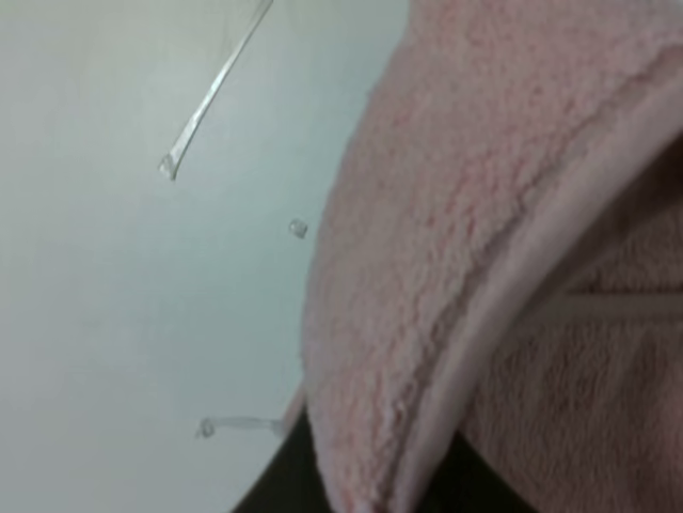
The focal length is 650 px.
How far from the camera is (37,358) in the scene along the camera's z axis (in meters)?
0.264

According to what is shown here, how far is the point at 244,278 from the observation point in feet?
0.800

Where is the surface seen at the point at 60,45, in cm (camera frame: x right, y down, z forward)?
(-11.0, -8.2, 25.5)

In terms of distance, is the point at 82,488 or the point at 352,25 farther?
the point at 82,488

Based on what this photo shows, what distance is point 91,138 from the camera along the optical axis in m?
0.255

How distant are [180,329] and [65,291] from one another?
0.051m

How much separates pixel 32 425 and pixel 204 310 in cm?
8.9

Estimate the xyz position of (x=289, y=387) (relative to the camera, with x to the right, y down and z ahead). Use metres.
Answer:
(-0.020, 0.048, 0.241)

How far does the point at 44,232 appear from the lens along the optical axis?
260 millimetres

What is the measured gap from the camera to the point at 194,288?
0.815 ft

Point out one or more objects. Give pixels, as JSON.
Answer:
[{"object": "fluffy towel", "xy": [448, 192]}]

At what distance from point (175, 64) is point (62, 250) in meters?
0.086

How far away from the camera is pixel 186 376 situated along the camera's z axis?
25.1 cm

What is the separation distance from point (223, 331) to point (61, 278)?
0.233ft

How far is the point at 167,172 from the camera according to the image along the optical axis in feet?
0.815

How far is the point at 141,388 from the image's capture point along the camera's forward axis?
0.257 m
